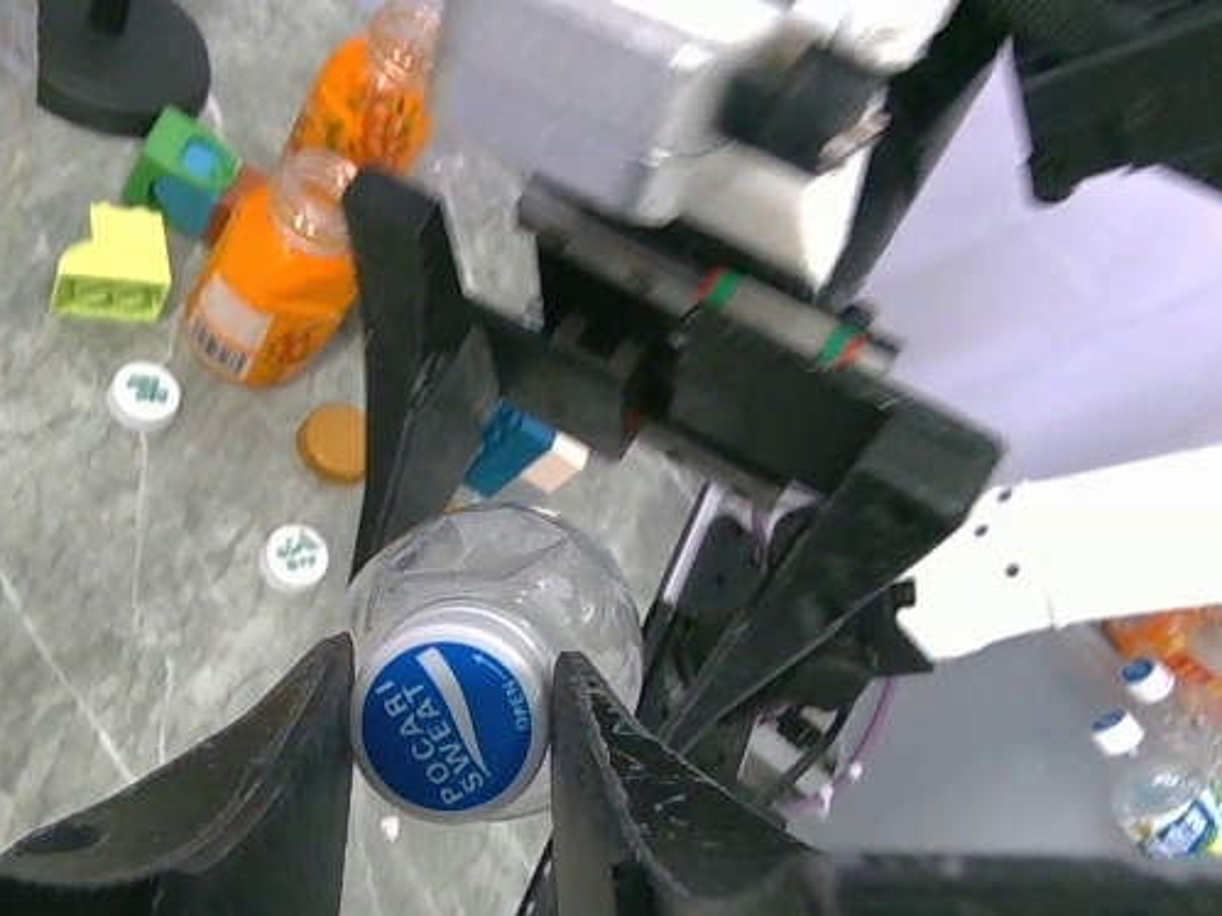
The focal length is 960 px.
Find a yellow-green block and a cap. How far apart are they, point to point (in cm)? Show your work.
Yellow-green block: at (113, 277), depth ≈ 41.7 cm
Cap: at (145, 390), depth ≈ 42.5 cm
Gap across the image ≈ 4.9 cm
Depth gap = 42.5 - 41.7 = 0.8 cm
Total distance = sqrt(gap across the image^2 + depth gap^2) = sqrt(4.9^2 + 0.8^2) = 5.0 cm
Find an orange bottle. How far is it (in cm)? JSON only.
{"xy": [270, 297], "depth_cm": 40.8}
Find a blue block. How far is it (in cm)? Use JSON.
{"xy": [515, 439], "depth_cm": 47.2}
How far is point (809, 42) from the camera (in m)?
0.12
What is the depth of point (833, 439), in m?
0.18
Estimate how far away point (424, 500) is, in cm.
25.6
